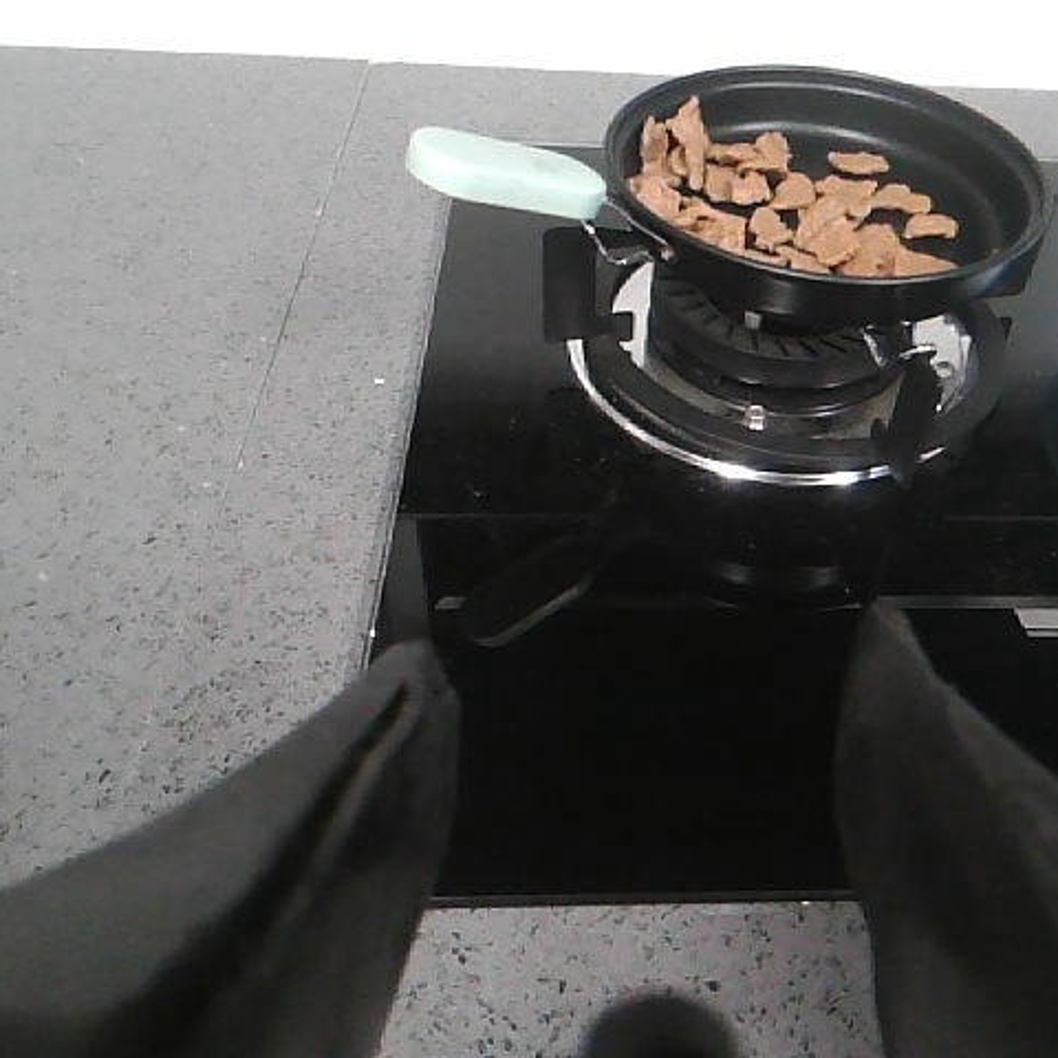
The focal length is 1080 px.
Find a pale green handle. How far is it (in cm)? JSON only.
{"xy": [470, 166], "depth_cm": 32.0}
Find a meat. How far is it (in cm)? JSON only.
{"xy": [856, 164], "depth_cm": 44.6}
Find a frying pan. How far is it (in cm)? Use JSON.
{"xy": [944, 148], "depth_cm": 44.5}
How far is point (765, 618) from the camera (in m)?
0.355
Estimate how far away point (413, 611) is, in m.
0.349
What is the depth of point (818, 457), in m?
0.393
